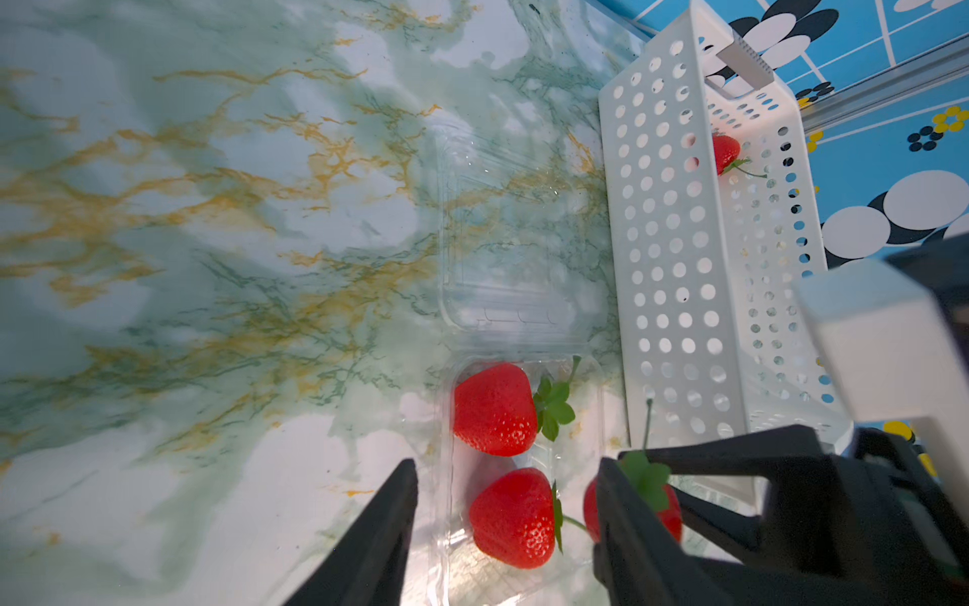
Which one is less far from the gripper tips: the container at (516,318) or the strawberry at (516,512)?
The strawberry.
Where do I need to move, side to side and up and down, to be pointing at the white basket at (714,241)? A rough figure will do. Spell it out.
Right by twelve centimetres, up by two centimetres.
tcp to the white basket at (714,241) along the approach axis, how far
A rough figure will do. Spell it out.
Twelve centimetres.
